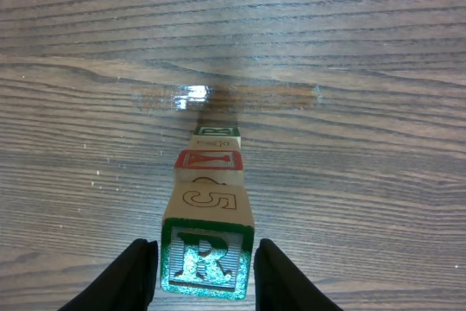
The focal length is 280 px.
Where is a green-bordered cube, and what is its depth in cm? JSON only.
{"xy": [207, 237], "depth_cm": 9.0}
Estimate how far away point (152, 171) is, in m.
0.215
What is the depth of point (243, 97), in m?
0.194
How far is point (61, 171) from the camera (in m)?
0.221
